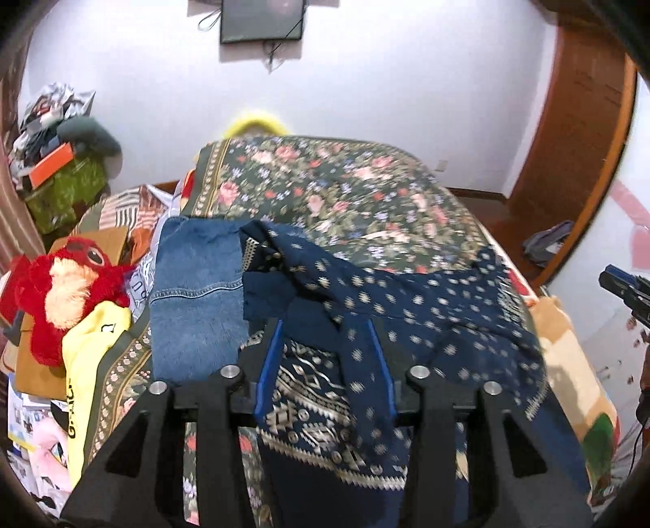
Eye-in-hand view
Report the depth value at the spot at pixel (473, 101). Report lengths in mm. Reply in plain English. From the viewpoint of this photo, the spot at pixel (473, 101) is 1196 mm away.
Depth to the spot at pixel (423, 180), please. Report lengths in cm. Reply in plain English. The range from the camera to the spot at pixel (423, 180) is 60.6 cm.
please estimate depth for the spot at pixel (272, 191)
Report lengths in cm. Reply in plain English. The spot at pixel (272, 191) sits 49.7 cm from the camera.
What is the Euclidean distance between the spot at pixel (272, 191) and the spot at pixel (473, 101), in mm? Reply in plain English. The spot at pixel (272, 191) and the spot at pixel (473, 101) sit about 1605 mm from each other.
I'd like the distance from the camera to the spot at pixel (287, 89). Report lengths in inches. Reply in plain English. From the lens, the spot at pixel (287, 89) is about 41.3 in away.
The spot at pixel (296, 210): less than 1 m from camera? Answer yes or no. Yes.
